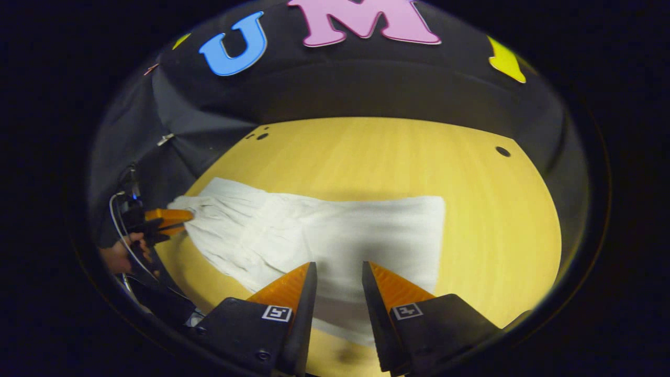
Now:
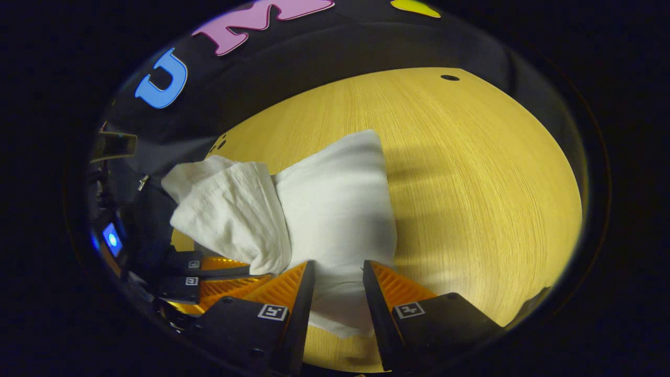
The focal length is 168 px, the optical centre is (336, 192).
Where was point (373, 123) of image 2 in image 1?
[432, 182]
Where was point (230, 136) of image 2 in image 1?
[274, 131]
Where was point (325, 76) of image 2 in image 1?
[392, 109]
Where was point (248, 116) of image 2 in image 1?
[301, 119]
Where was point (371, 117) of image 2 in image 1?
[431, 174]
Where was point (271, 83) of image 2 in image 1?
[339, 96]
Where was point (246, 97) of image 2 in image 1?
[309, 99]
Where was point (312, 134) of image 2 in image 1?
[374, 170]
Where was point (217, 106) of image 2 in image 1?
[275, 96]
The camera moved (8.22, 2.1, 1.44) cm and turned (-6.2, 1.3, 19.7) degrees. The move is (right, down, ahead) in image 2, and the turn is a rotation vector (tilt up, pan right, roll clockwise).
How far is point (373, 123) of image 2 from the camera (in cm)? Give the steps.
Match in image 1: (432, 182)
Lens distortion: too large to triangulate
Depth ~ 24.0 cm
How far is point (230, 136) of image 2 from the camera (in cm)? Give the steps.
Match in image 1: (274, 131)
Lens distortion: too large to triangulate
Depth ~ 52.5 cm
